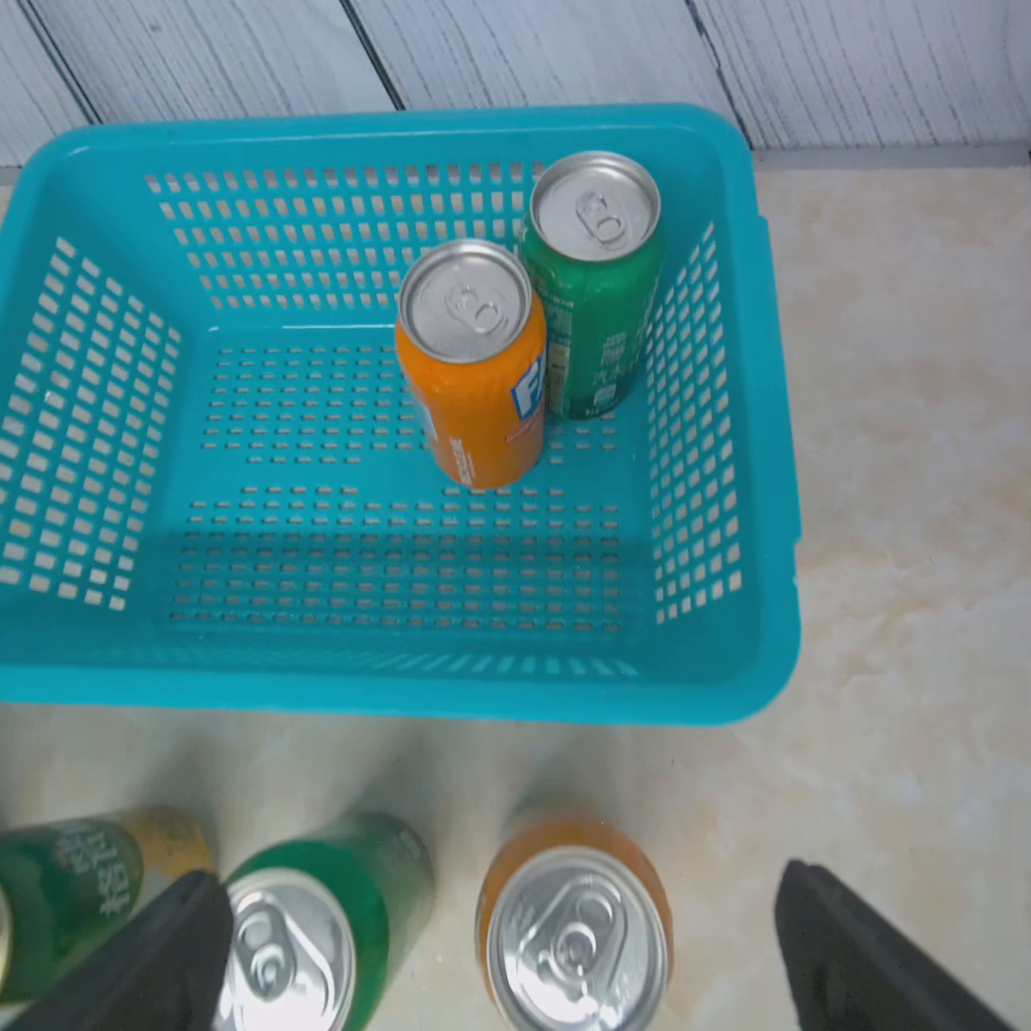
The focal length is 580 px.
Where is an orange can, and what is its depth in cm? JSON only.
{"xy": [468, 313], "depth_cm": 23.0}
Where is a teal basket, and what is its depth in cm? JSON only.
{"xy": [187, 521], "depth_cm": 33.9}
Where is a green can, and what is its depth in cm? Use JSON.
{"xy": [594, 238], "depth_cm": 23.7}
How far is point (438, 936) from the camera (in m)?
0.274
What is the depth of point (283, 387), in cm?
35.9
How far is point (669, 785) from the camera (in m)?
0.287
